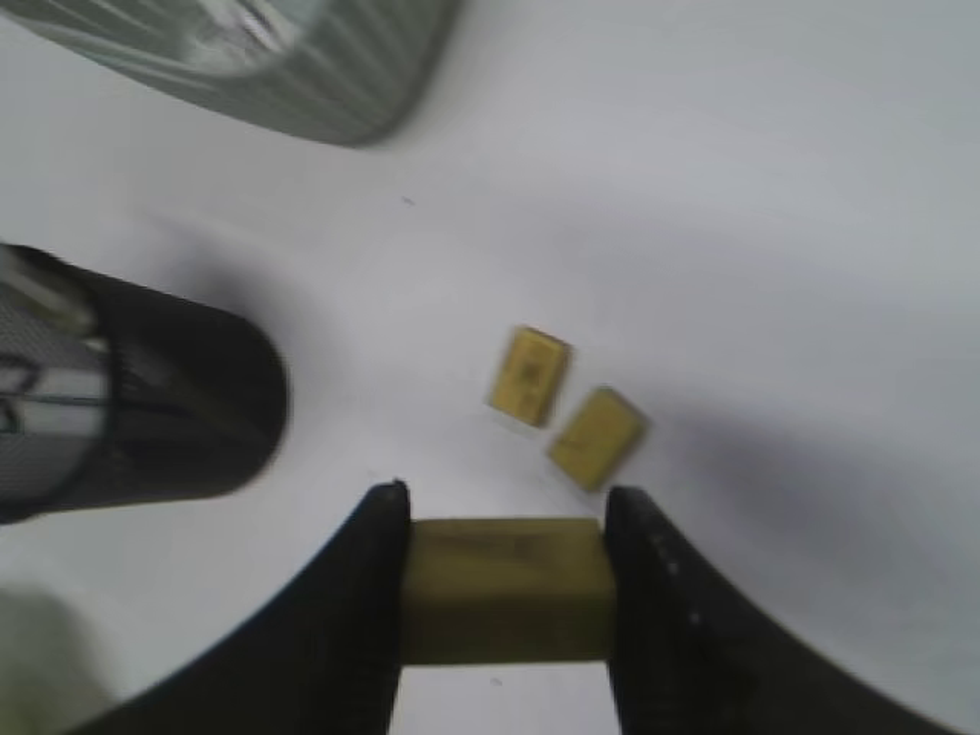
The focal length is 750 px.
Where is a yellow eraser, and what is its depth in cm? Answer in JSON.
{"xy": [507, 590], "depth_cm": 10.1}
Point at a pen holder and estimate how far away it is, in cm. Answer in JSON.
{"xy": [138, 405], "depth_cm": 22.9}
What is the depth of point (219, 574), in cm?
29.9
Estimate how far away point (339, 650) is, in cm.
7.6
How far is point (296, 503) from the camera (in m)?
0.295
